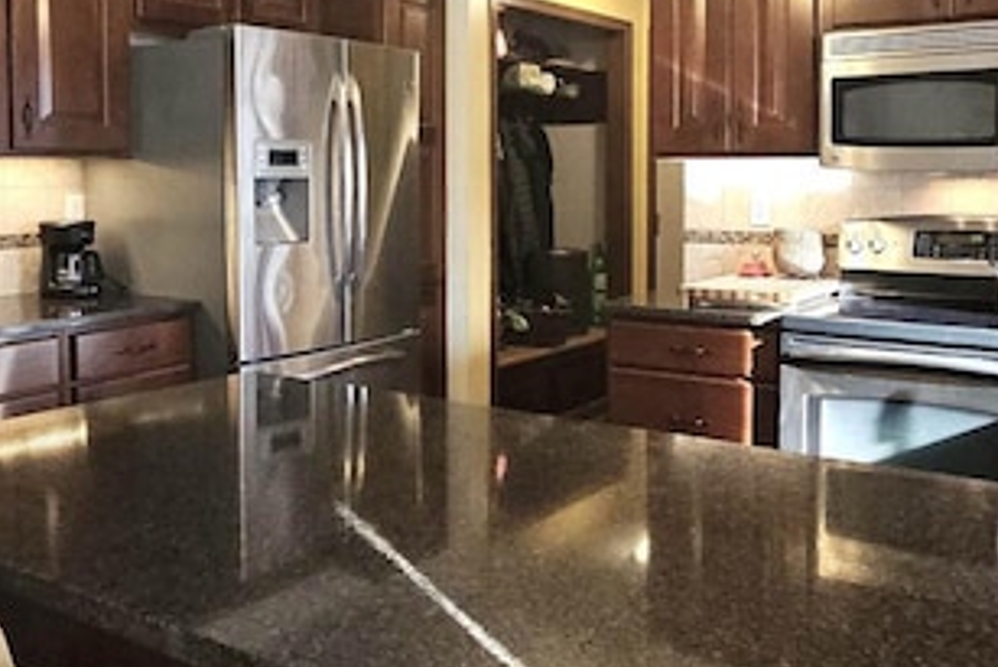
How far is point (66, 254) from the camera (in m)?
3.719
